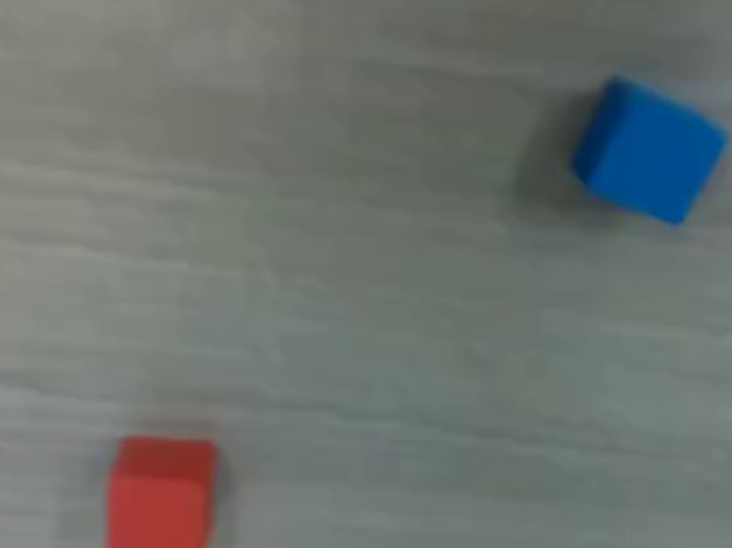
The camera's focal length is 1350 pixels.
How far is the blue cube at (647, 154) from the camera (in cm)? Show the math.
True size ~ 3.2 cm
Opposite edges: (588, 125), (703, 181)
Size in the image = sqrt((703 - 588)**2 + (181 - 125)**2) = 128 px
Distance from the camera = focal length * true size / size in the image = 1350 * 3.2 / 128 = 33.8 cm
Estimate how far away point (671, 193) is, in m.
0.320
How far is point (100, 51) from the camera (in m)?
0.332
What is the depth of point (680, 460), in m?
0.373
